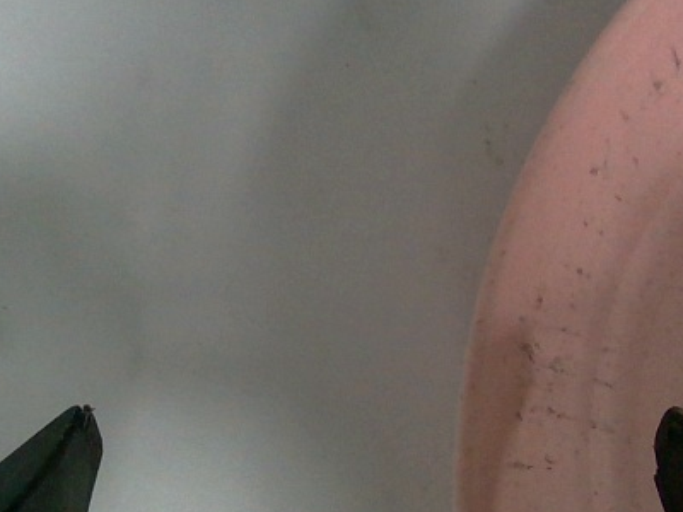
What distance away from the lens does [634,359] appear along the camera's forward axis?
119 millimetres

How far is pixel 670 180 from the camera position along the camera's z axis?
119mm

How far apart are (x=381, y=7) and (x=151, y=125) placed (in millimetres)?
48

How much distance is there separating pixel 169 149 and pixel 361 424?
2.39 inches

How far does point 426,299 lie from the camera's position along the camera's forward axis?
0.125 metres

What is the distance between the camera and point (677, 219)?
0.121 meters

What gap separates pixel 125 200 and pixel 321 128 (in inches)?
1.50

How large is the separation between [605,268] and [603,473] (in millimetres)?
35

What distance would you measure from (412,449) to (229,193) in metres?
0.057

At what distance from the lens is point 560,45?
12.9cm

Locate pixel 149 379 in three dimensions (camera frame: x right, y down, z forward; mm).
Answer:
(-35, 22, 120)

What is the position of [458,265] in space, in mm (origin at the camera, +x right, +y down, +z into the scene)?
(21, 2, 126)

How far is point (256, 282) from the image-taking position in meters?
0.123

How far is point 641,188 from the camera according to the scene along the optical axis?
11.7 centimetres

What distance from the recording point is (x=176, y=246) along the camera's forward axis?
0.122 m

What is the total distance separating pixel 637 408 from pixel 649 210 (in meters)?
0.034

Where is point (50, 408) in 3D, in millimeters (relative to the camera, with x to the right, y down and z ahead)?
(-52, 27, 118)

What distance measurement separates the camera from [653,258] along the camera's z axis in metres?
0.120
